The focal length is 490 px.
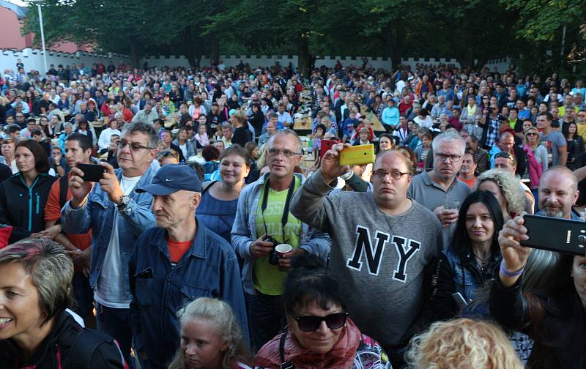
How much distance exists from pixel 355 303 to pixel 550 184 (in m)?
1.70

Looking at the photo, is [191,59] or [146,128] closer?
[146,128]

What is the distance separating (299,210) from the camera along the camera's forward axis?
8.96 feet

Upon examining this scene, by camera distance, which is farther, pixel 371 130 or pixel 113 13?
pixel 113 13

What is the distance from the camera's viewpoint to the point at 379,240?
9.01 feet

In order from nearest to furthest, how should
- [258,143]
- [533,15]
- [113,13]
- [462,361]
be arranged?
[462,361], [258,143], [533,15], [113,13]

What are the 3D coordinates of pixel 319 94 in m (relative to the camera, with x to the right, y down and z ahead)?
(1.04, -3.58, 19.72)

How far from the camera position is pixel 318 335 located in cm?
211

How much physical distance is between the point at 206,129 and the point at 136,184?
7591mm

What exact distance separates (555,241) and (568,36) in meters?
24.3

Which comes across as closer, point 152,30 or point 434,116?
point 434,116

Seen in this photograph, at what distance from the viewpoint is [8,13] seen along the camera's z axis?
47125 millimetres

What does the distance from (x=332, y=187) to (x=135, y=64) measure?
42113mm

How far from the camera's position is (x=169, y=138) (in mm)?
9062

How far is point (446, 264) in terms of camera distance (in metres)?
2.69

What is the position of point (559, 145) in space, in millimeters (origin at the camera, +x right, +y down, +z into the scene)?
(4202, -617, 7773)

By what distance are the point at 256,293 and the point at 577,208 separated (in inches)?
102

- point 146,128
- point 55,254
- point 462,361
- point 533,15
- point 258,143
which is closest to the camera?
point 462,361

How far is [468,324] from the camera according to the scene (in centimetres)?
183

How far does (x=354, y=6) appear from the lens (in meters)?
31.8

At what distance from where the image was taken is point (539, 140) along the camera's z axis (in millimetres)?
7328

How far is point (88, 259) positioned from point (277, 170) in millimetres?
1509

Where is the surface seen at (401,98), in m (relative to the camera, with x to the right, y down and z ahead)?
(3.85, -3.06, 17.58)
